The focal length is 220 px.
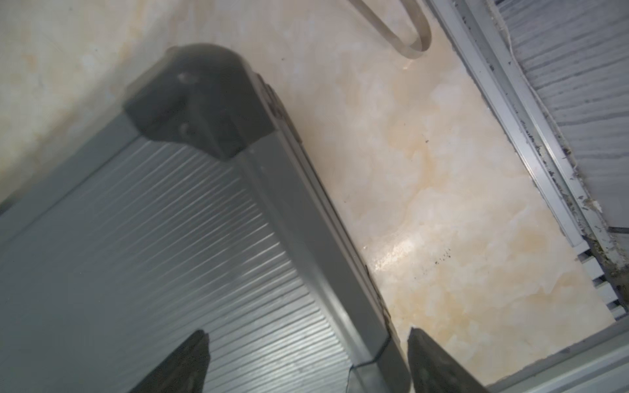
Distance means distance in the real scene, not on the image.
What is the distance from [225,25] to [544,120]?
0.874 feet

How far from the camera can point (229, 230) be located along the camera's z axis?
124 mm

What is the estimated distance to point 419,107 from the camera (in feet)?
0.56

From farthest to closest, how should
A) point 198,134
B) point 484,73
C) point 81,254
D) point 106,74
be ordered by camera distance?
1. point 106,74
2. point 484,73
3. point 81,254
4. point 198,134

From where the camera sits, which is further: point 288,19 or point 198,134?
point 288,19

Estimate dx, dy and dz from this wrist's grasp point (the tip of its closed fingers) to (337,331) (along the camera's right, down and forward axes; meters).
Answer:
(0.012, 0.008, 0.012)

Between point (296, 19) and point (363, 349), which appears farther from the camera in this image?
point (296, 19)

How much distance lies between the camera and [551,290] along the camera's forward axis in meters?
0.19

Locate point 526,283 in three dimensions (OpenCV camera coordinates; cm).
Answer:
(18.9, 6.6, 19.3)

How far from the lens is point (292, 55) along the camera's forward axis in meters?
0.17

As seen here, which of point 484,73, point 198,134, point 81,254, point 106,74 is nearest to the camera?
point 198,134

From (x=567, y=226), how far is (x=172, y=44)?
0.35 metres

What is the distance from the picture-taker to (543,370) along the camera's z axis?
211mm

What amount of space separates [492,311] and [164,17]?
1.195ft

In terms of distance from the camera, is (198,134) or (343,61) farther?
(343,61)

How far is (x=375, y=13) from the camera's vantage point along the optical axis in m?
0.16

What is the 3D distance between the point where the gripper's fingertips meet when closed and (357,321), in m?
0.02

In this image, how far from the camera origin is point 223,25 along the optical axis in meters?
0.17

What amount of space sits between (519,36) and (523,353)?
0.26 metres

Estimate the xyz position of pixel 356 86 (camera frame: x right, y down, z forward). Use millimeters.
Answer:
(35, -84, 172)

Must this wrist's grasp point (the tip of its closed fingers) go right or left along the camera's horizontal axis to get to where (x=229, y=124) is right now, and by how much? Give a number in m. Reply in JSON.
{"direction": "left", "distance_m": 0.034}

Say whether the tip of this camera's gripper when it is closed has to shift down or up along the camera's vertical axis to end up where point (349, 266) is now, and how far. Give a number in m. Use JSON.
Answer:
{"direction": "up", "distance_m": 0.022}

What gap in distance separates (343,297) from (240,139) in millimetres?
81

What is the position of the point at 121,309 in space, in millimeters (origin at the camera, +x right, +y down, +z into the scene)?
(-132, 69, 153)

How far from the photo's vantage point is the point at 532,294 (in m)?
0.19

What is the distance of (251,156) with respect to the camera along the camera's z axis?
0.303ft

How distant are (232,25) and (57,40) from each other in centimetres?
15.4
